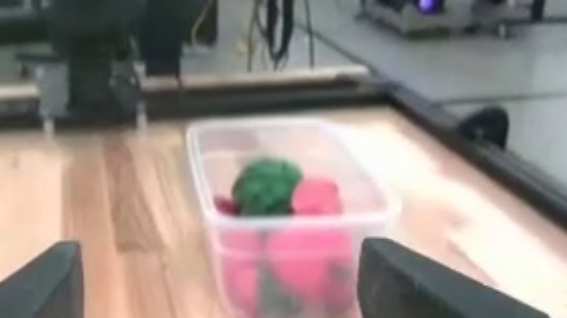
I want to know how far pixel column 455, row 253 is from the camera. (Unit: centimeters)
54.0 centimeters
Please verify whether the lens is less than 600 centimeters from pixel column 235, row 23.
Yes
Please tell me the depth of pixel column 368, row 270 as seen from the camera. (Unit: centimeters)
10.8 centimeters
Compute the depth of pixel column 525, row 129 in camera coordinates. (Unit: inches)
128.9 inches
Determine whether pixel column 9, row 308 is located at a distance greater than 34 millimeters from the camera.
Yes
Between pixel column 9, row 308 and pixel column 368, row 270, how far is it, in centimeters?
5.6 centimeters
